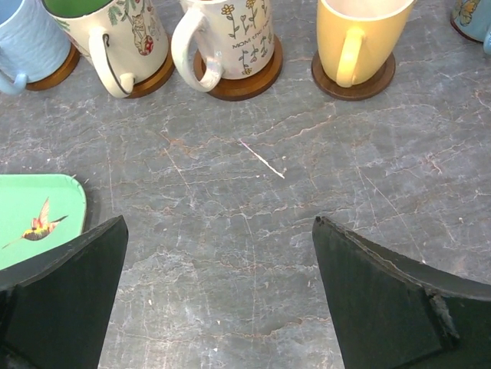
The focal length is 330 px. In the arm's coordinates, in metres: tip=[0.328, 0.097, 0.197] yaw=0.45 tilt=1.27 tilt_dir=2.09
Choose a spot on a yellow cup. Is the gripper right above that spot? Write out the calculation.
Yellow cup: pixel (360, 26)
Where the gripper would land: (258, 273)
Offset right in the image: about 0.101 m
Offset up in the image: about 0.183 m
Image right, in the arm's axes = (cos(yaw), sin(yaw)) = (cos(0.45), sin(0.45)) = (0.900, 0.435)
Image up, in the arm's axes = (-sin(yaw), cos(yaw)) = (-0.435, 0.900)
Move = offset right * image right + offset up * image up = 0.101 * (0.900, 0.435) + 0.183 * (-0.435, 0.900) = (0.011, 0.209) m
New position = tip + move = (0.328, 0.097) + (0.011, 0.209) = (0.339, 0.306) m
Distance to move = sqrt(0.011^2 + 0.209^2) = 0.209 m
Lined up (within 0.02 m)? 0.209 >= 0.02, so no
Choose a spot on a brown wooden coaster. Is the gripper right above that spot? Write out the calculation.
Brown wooden coaster: pixel (150, 84)
Where the gripper would land: (258, 273)
Offset right in the image: about -0.125 m
Offset up in the image: about 0.229 m
Image right, in the arm's axes = (cos(yaw), sin(yaw)) = (cos(0.45), sin(0.45)) = (0.900, 0.435)
Image up, in the arm's axes = (-sin(yaw), cos(yaw)) = (-0.435, 0.900)
Move = offset right * image right + offset up * image up = -0.125 * (0.900, 0.435) + 0.229 * (-0.435, 0.900) = (-0.212, 0.152) m
New position = tip + move = (0.328, 0.097) + (-0.212, 0.152) = (0.116, 0.249) m
Distance to move = sqrt((-0.212)^2 + 0.152^2) = 0.261 m
Lined up (within 0.02 m)? 0.261 >= 0.02, so no
